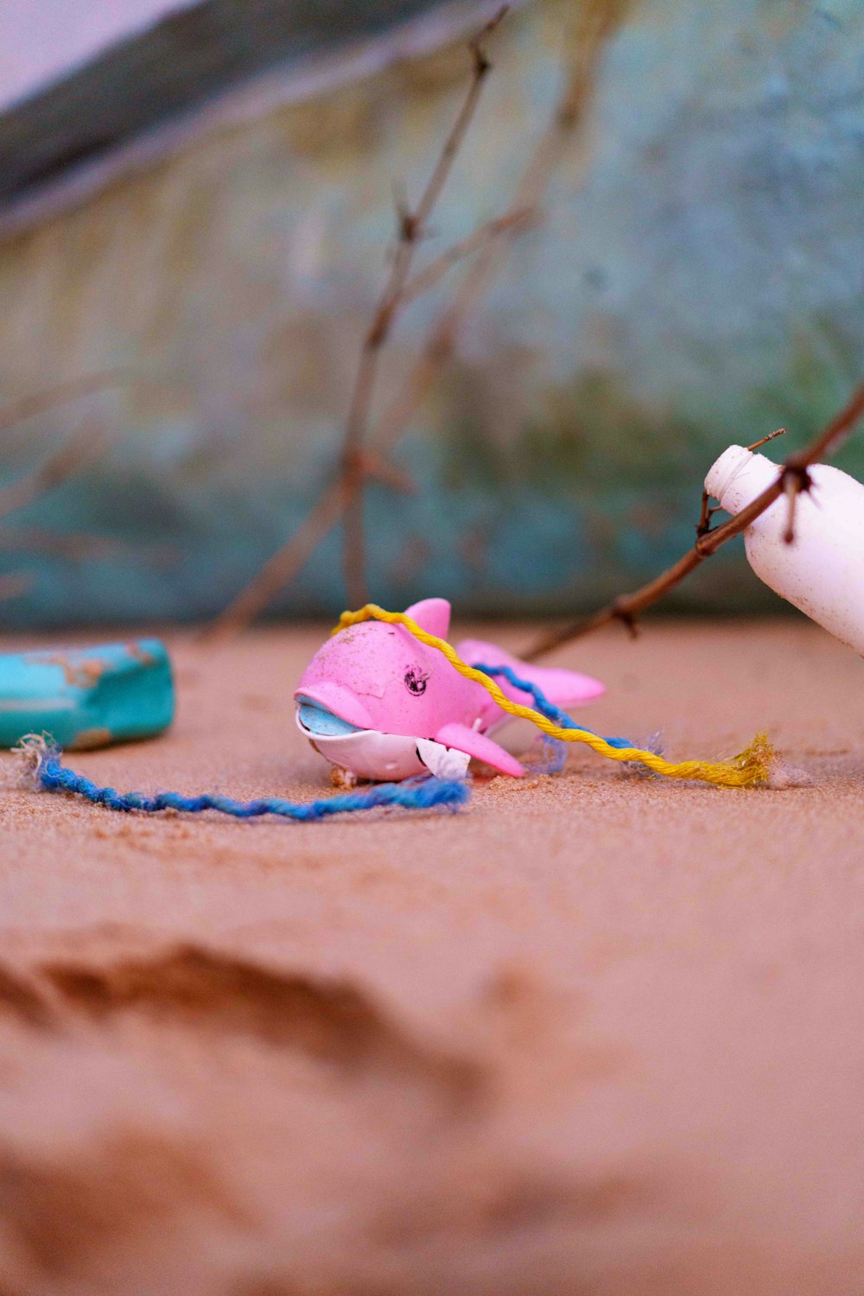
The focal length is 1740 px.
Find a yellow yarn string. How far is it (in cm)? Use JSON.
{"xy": [702, 770], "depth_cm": 50.5}
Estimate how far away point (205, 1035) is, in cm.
38.8
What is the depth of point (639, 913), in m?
0.394
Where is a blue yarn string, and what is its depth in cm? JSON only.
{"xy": [310, 810], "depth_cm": 47.3}
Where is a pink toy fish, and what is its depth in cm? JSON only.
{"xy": [414, 700], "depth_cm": 51.5}
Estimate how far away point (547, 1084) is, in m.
0.360
